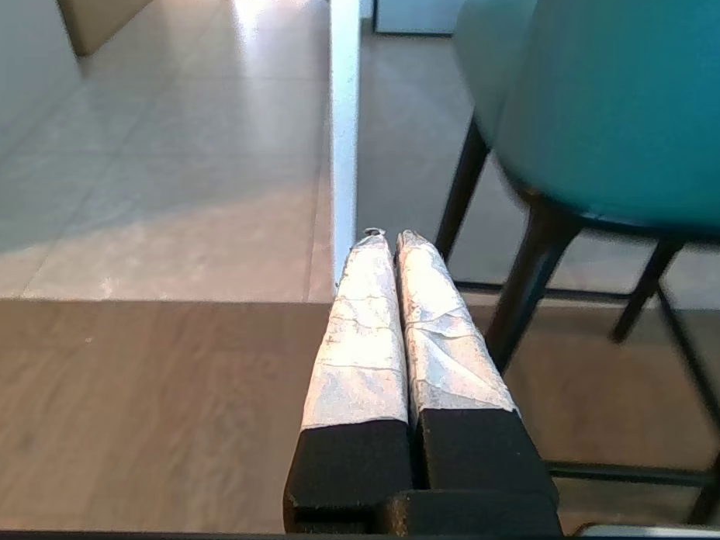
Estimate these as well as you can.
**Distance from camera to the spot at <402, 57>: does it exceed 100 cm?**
Yep

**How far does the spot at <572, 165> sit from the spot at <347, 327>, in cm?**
32.6 cm

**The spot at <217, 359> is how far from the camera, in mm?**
960 mm

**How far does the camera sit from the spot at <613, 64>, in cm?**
31.3 cm

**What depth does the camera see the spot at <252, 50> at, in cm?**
221.1 cm

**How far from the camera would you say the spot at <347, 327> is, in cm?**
10.0 cm

